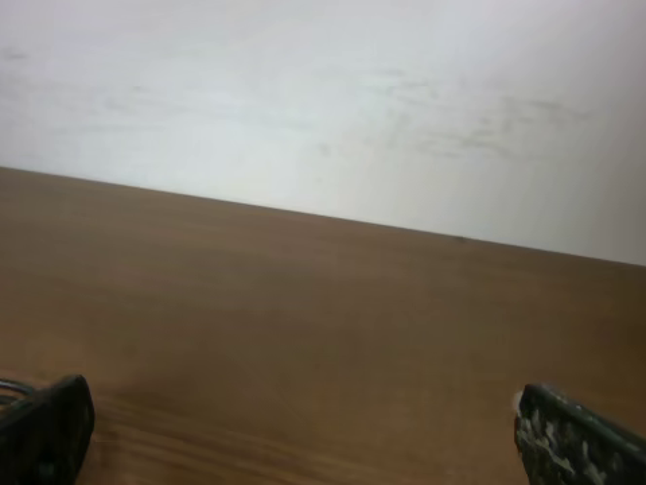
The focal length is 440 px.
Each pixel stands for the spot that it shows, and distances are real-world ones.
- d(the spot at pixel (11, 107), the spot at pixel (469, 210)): 688 millimeters.
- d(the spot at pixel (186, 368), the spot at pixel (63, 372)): 91 millimeters.
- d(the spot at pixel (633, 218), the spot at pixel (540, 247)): 117 millimeters.
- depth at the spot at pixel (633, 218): 585 millimeters.
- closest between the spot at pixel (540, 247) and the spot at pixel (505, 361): The spot at pixel (505, 361).
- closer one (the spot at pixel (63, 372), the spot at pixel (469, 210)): The spot at pixel (63, 372).
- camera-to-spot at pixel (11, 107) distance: 634 millimeters.
